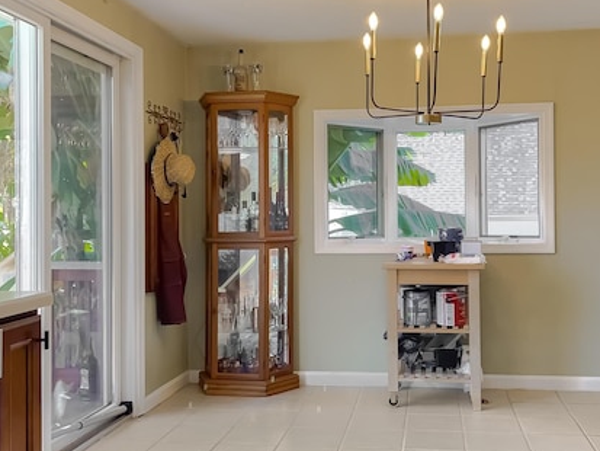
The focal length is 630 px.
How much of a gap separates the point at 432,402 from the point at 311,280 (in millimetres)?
1134

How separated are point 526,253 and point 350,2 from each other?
1.94 metres

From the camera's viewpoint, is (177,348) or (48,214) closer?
(48,214)

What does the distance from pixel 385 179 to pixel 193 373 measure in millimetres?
1887

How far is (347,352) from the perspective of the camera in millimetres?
4305

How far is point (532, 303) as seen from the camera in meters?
4.04

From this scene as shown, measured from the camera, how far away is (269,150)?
4.21m

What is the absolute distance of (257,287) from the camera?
13.7 ft

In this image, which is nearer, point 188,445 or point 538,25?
point 188,445

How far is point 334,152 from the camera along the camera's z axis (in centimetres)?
438

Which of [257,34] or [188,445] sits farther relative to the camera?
[257,34]

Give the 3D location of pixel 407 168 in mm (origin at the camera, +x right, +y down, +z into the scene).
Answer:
(745, -397, 4331)

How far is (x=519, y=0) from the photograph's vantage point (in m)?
3.41

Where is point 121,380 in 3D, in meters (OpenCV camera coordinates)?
(-1.01, 0.88, 3.70)

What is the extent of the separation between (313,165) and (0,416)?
9.70 ft

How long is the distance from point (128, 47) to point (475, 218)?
2.41 metres

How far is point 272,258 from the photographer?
4.21 m

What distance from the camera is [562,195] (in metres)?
3.99

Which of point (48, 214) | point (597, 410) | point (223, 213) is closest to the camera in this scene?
point (48, 214)

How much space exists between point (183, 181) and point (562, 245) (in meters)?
2.46

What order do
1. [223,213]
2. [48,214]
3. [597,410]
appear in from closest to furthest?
[48,214] → [597,410] → [223,213]

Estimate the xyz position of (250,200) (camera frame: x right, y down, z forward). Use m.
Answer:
(-0.32, -0.17, 4.21)

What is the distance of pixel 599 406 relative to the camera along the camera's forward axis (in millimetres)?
3640
